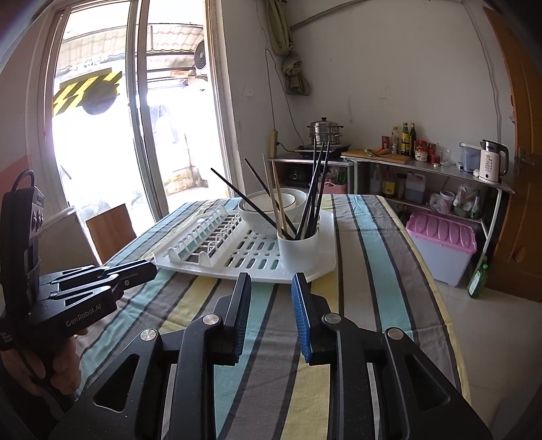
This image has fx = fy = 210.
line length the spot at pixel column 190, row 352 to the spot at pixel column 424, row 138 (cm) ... 175.4
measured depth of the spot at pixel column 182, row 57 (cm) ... 220.0
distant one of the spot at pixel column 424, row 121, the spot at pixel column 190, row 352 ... spot at pixel column 424, row 121
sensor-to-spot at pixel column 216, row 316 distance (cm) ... 7.9
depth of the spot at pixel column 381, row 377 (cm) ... 5.5
